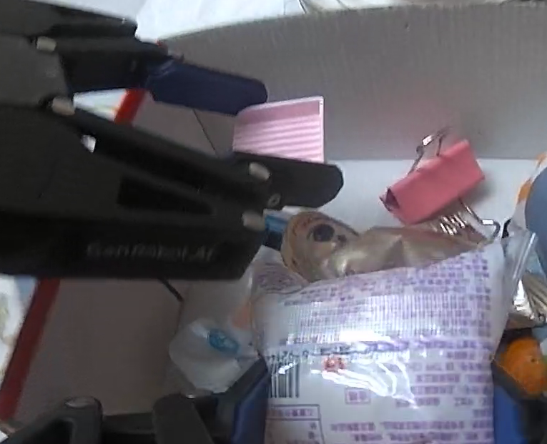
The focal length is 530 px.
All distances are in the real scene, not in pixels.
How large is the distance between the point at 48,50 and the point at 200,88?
0.07 meters

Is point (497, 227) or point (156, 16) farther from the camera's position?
point (156, 16)

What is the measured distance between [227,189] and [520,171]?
0.20 metres

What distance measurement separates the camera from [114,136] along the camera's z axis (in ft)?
0.46

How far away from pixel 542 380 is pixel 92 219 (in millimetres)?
178

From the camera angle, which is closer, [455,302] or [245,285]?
[455,302]

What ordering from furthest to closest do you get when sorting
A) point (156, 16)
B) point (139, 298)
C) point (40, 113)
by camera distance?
point (156, 16) → point (139, 298) → point (40, 113)

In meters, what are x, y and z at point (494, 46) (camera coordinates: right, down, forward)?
(0.104, -0.087, 0.232)

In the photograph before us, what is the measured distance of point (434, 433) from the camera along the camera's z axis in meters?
0.10

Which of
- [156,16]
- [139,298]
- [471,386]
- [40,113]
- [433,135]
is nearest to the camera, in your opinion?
[471,386]

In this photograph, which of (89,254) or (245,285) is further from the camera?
(245,285)

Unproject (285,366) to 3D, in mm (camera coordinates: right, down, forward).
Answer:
(2, 34, 122)

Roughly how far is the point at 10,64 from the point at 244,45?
0.495ft

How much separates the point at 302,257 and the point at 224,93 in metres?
0.08

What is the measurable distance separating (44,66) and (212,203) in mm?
72

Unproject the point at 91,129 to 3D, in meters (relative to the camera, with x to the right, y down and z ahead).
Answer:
(-0.051, -0.025, 0.139)

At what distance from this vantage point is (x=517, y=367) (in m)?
0.20

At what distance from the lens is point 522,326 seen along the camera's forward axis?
20.6 centimetres

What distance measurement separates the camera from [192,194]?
136 mm

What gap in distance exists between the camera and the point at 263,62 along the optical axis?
278 millimetres

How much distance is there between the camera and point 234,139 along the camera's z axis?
23.5cm

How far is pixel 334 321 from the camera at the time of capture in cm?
12.3

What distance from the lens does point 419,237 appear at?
21.5 centimetres
